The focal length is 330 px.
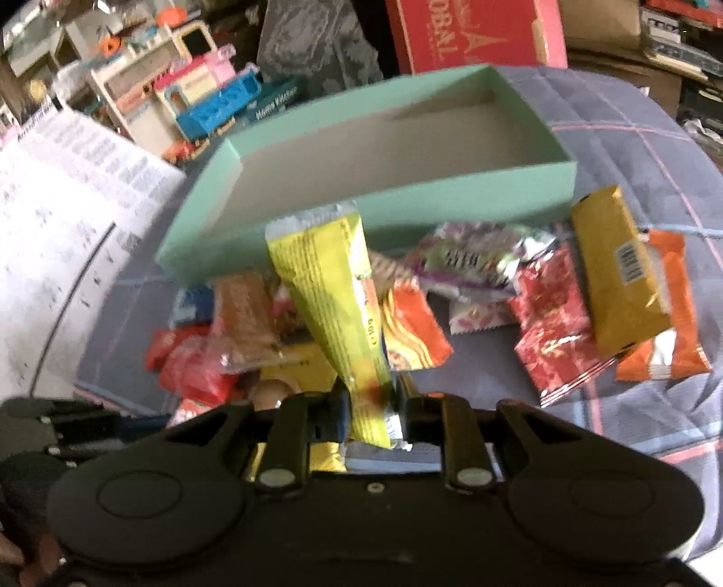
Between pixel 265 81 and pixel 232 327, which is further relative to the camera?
pixel 265 81

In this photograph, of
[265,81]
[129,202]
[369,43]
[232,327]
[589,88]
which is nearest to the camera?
[232,327]

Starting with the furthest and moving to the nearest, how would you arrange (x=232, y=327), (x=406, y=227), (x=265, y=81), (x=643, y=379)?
(x=265, y=81)
(x=406, y=227)
(x=232, y=327)
(x=643, y=379)

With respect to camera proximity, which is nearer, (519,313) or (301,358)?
(519,313)

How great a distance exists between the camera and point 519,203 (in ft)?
0.736

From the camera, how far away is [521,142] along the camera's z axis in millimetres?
295

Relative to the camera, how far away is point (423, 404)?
0.308 ft

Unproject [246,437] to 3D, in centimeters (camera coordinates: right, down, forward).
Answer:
(-3.3, 3.6, 7.6)

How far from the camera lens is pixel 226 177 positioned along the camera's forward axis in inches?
16.24

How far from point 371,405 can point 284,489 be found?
70 mm

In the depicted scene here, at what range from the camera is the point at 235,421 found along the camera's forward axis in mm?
75

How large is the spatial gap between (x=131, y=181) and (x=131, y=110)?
0.342m

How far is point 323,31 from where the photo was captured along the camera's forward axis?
80.2 cm

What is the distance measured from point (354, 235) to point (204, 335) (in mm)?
224

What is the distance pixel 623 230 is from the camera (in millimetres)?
177

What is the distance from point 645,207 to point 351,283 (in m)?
0.276

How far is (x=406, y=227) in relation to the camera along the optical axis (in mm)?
250

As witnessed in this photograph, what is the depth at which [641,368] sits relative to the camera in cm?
14.9

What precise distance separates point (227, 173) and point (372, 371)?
41.5 centimetres

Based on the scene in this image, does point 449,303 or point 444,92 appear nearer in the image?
point 449,303

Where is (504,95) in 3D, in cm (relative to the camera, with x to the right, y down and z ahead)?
(14.8, -22.9, 31.2)

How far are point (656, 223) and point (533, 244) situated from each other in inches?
5.80

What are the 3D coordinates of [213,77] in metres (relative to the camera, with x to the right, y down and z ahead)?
(-0.508, -0.689, 0.796)
